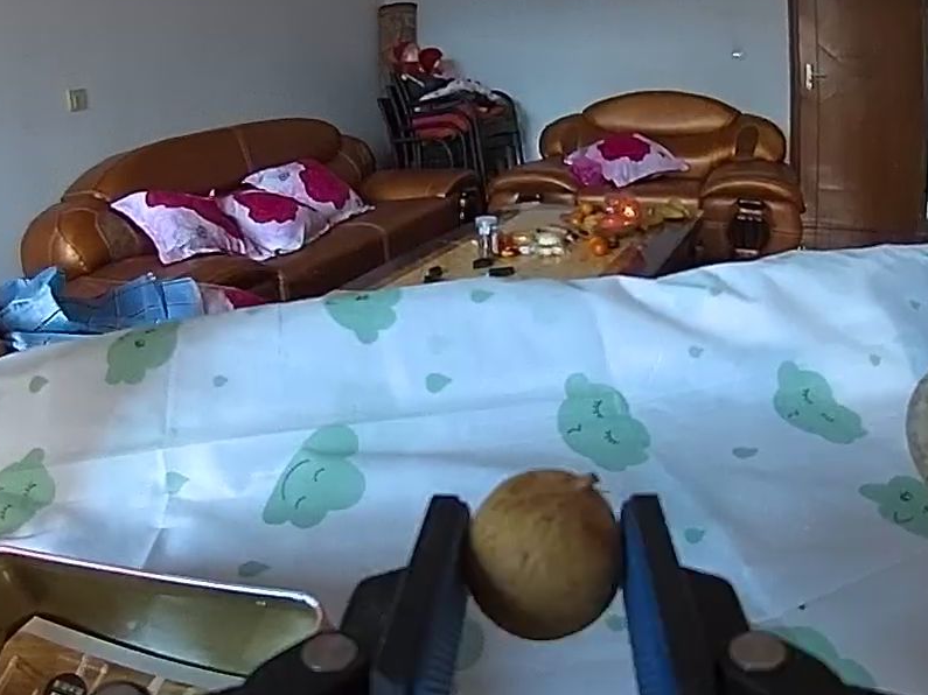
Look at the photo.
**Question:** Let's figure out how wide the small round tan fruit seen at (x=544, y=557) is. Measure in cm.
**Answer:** I'd estimate 2.4 centimetres.

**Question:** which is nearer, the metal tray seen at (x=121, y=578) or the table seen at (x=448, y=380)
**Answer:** The metal tray, by the look of it.

